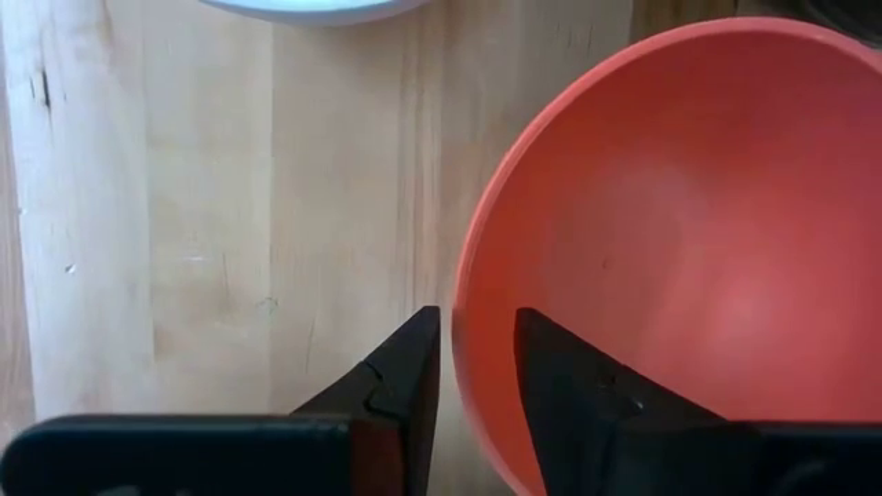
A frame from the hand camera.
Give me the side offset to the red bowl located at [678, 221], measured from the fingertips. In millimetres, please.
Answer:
73 right
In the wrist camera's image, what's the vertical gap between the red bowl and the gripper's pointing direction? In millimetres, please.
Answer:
12 up
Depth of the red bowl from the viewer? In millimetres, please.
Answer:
157
